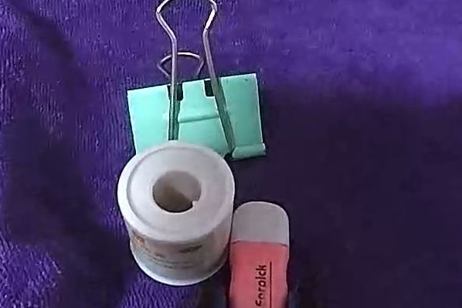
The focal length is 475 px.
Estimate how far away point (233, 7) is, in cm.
18.2
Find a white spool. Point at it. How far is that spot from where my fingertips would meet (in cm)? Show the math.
Where the fingertips would meet: at (252, 306), depth ≈ 13.1 cm
White spool: at (177, 219), depth ≈ 10.9 cm
Forward = object depth - fingertip depth = 10.9 - 13.1 = -2.2 cm
Right of the fingertips ≈ -1.7 cm
Down from the fingertips ≈ -2.6 cm
Total distance = sqrt(forward^2 + right^2 + down^2) = sqrt((-2.2)^2 + (-1.7)^2 + (-2.6)^2) = 3.8 cm
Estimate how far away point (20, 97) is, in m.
0.128
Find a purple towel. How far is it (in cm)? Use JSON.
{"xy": [415, 149], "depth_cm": 16.2}
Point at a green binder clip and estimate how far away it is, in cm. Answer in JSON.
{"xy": [196, 114], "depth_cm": 14.3}
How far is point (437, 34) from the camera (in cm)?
19.8
